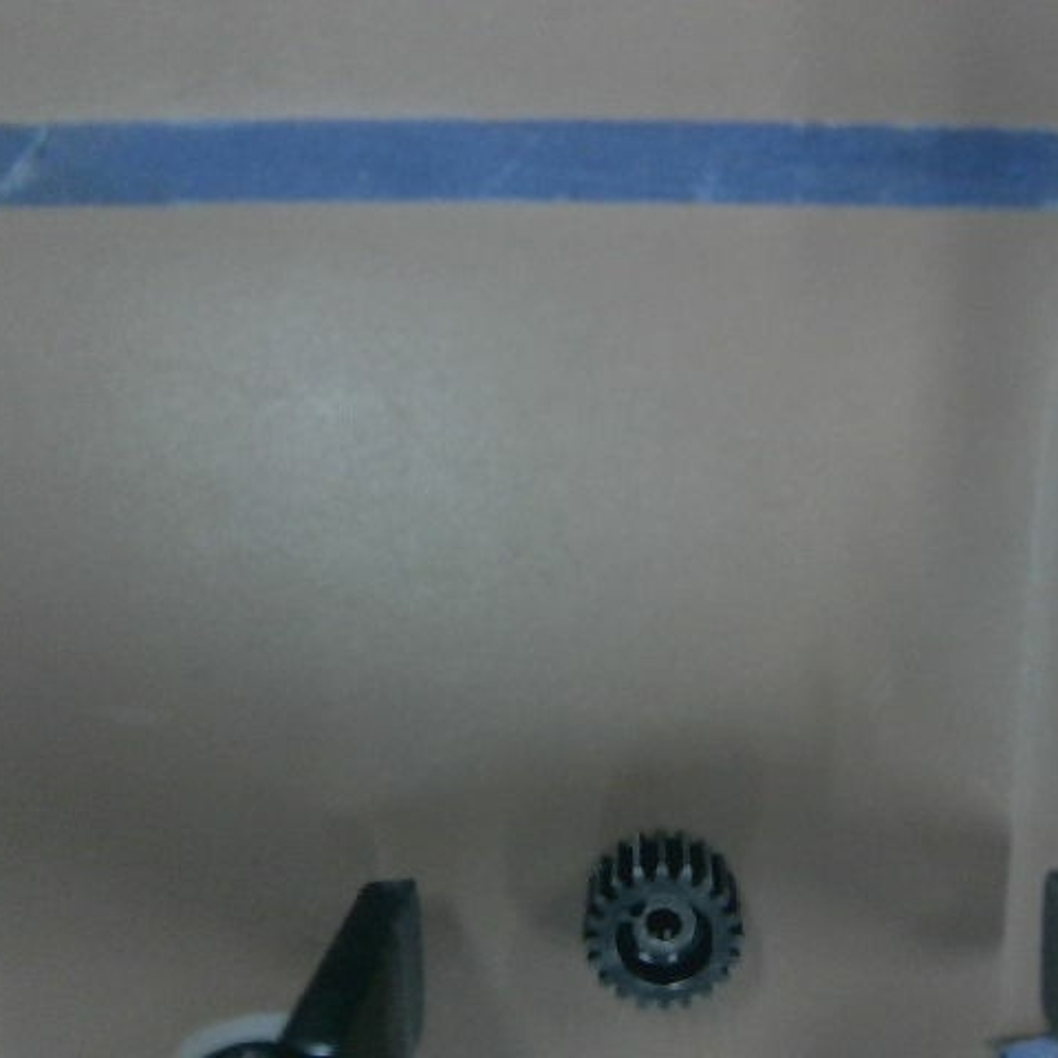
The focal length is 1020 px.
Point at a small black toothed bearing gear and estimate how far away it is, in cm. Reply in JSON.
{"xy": [662, 904], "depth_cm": 14.3}
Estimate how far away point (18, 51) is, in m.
0.126
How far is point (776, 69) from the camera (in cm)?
12.9
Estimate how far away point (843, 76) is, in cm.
12.9
